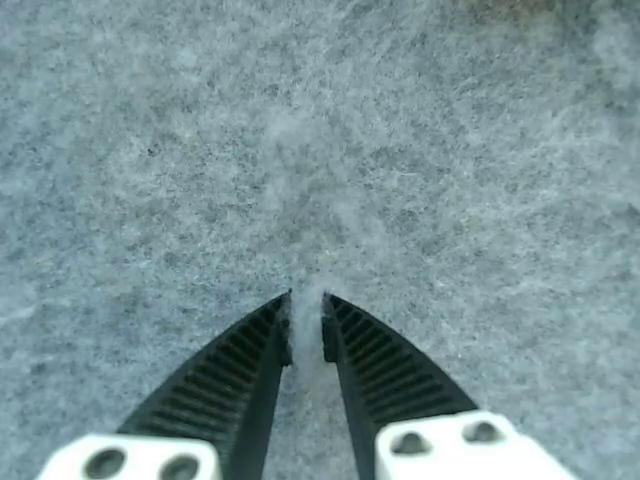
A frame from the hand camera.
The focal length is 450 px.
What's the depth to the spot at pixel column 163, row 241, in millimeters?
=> 141
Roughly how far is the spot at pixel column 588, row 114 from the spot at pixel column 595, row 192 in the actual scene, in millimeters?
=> 23
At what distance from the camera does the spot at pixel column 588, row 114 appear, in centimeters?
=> 13.2
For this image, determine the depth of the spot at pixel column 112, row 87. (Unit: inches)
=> 5.7
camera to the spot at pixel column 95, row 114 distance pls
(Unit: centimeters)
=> 14.6
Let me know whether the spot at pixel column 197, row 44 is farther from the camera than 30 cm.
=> No
